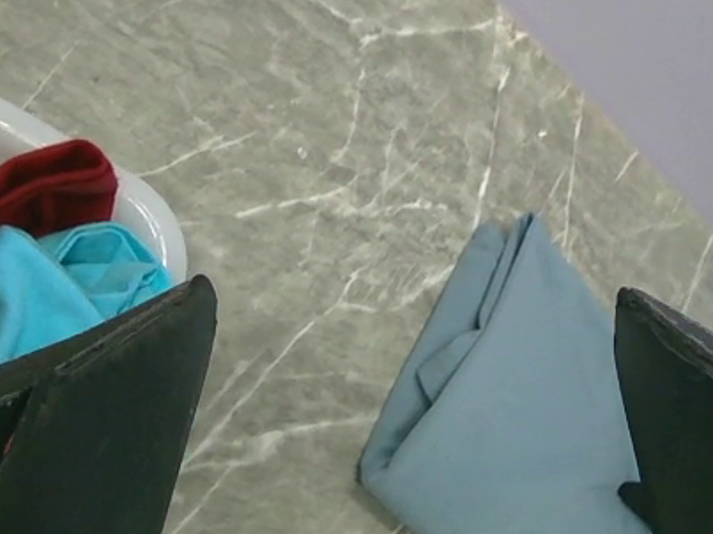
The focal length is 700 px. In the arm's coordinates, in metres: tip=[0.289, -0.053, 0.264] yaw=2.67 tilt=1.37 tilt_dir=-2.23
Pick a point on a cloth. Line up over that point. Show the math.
Cloth: at (499, 451)
Spot straight below the gripper: (70, 414)
Offset right in the image ≈ 0.281 m
Offset up in the image ≈ 0.002 m
Image right, in the arm's axes = (cos(yaw), sin(yaw)) = (cos(2.67), sin(2.67)) = (-0.891, 0.454)
Image up, in the arm's axes = (-sin(yaw), cos(yaw)) = (-0.454, -0.891)
Move = offset right × image right + offset up × image up = 0.281 × (-0.891, 0.454) + 0.002 × (-0.454, -0.891) = (-0.251, 0.126) m
Goal = tip + move = (0.289, -0.053) + (-0.251, 0.126) = (0.038, 0.073) m
Distance to move = √((-0.251)² + 0.126²) = 0.281 m
Lined up before moving (within 0.02 m)? 0.281 ≥ 0.02, so no
